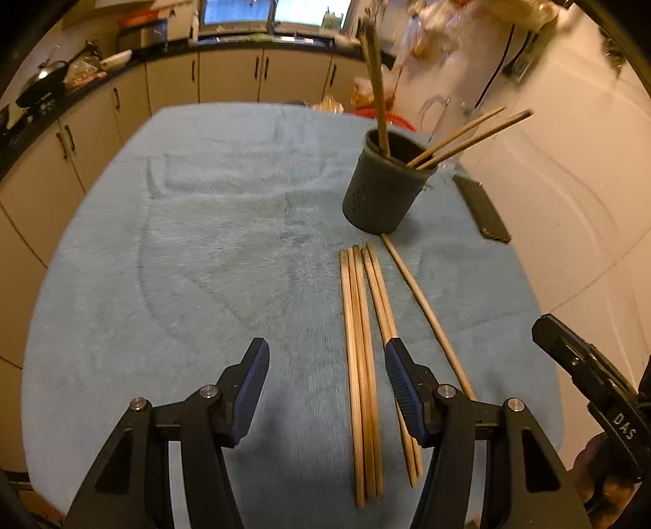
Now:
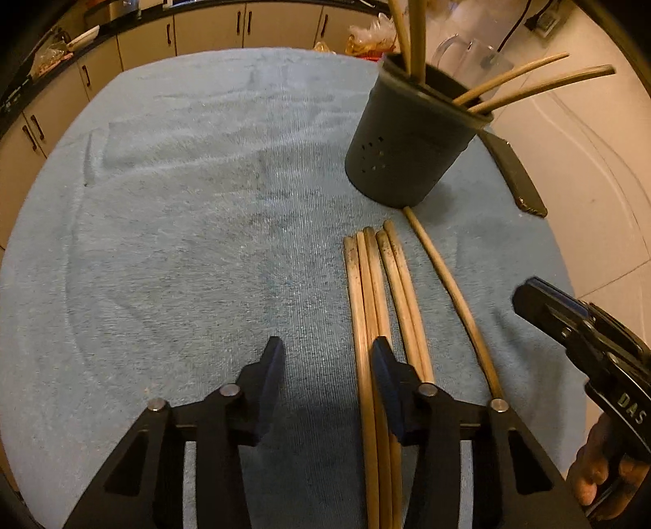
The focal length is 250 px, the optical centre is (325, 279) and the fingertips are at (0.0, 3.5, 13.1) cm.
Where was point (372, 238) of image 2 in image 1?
[357, 252]
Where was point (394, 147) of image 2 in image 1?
[372, 194]
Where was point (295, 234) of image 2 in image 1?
[308, 247]
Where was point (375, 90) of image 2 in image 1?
[361, 158]
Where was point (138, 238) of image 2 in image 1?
[202, 239]
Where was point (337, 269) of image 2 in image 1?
[334, 269]
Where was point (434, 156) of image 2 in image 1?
[398, 199]
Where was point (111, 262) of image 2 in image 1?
[182, 252]
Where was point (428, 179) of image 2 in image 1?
[395, 214]
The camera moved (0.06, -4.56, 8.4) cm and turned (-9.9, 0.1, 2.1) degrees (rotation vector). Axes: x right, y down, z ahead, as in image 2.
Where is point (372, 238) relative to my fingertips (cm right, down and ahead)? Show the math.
Match in image 1: (357, 252)
Lens distortion: small
Corrected for the turn = (357, 252) rotated by (9.9, -0.1, -2.1) degrees = (356, 206)
Parallax in y = 206 - 238 = -32 px
Pixels from centre = 206 - 279 = -73 px
Depth = (focal length * move down - pixels from centre * move ahead) / parallax = (250 * (-4.56) - (-73) * 8.4) / (-32) = (-1140 - (-613.2)) / (-32) = -526.8 / (-32) = 16.5 cm
Right of the camera = (x - centre x) * depth / focal length = (372 - 325) * 16.5 / 250 = 3.1 cm
Down from the camera = (y - centre y) * depth / focal length = (238 - 279) * 16.5 / 250 = -2.7 cm
From the fingertips = (right, down, depth) - fingertips = (3.1, -2.7, 16.5) - (0.0, 3.5, 13.1) = (3.1, -6.2, 3.4) cm
Would the fingertips close on that exact spot? no
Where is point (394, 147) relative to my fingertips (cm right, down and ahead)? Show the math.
Match in image 1: (372, 194)
Lens distortion: too large to triangulate
Depth by eye ~ 13.3 cm
Right of the camera ~ 4.2 cm
Down from the camera ~ -8.0 cm
From the fingertips = (right, down, depth) - fingertips = (4.2, -8.0, 13.3) - (0.0, 3.5, 13.1) = (4.2, -11.5, 0.2) cm
Would the fingertips close on that exact spot? no
